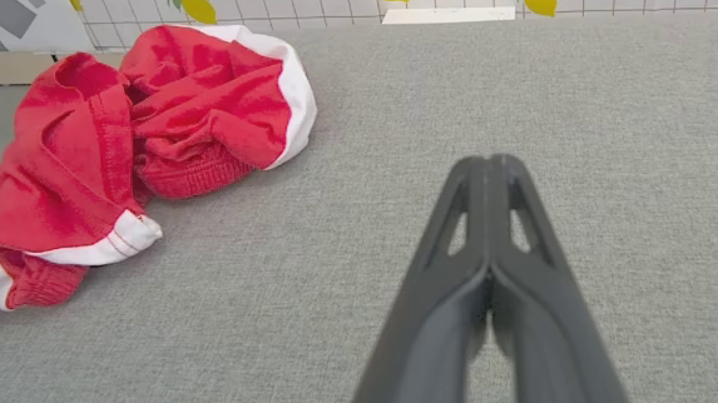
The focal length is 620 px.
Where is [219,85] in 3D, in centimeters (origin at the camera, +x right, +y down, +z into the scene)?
(-7.6, -6.6, 35.2)

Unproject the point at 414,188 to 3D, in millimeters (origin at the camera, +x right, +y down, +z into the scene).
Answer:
(29, -8, 325)

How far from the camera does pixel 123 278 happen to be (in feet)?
1.075

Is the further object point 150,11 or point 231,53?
point 150,11

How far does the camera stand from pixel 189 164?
0.338m

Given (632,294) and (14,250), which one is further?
(14,250)

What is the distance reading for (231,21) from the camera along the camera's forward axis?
108.3cm

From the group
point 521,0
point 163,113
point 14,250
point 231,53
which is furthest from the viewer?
point 521,0

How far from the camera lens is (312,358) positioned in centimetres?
26.9

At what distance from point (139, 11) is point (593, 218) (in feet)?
3.337

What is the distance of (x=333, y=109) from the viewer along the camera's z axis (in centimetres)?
39.8

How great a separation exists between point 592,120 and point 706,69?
0.099 metres

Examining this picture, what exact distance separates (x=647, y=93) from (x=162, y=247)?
0.949 feet

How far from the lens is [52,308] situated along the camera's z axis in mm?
325

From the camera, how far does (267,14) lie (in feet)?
3.451

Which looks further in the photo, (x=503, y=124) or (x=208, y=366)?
(x=503, y=124)

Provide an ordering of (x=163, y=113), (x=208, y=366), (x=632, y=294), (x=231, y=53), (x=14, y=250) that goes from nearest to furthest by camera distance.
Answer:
(x=632, y=294), (x=208, y=366), (x=14, y=250), (x=163, y=113), (x=231, y=53)

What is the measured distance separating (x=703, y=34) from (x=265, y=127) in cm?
31.3

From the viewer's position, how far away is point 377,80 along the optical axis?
0.415m

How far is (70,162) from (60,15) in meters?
0.968

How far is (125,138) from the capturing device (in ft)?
1.108

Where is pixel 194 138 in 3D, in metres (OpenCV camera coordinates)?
(-0.083, -0.034, 0.328)

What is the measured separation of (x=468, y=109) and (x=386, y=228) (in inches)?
4.14
